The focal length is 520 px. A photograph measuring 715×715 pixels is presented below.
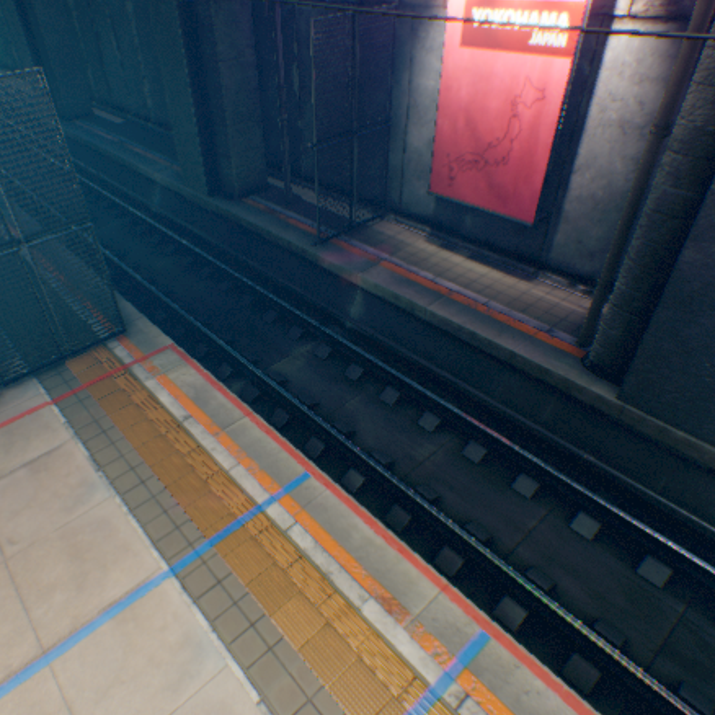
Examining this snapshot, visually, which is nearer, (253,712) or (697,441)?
(253,712)

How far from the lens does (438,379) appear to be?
11375 millimetres

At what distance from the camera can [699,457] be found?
856 centimetres

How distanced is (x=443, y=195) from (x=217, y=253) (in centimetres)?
735

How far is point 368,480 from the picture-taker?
9120 millimetres

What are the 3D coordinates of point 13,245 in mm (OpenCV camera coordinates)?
(-5715, -1861, 8030)

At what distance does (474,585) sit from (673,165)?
20.8 feet

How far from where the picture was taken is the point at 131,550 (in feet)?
21.5

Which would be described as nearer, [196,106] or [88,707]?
[88,707]

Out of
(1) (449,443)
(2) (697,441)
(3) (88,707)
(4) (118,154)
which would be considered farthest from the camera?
(4) (118,154)

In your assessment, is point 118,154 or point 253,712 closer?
point 253,712

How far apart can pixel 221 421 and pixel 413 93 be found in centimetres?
891

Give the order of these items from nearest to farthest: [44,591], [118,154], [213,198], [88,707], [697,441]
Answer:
[88,707] < [44,591] < [697,441] < [213,198] < [118,154]

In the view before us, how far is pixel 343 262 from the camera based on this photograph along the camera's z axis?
500 inches

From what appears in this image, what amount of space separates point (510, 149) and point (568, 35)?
2.06 metres

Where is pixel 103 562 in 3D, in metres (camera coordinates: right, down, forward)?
(-3.31, 2.65, 6.41)

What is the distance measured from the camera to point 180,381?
30.2ft

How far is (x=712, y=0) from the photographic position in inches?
270

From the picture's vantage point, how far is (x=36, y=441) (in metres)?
7.93

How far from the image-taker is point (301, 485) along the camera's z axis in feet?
24.7

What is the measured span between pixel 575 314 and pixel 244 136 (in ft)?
33.4

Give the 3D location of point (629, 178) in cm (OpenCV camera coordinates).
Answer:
(481, -323, 1012)

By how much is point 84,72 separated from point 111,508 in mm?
26206
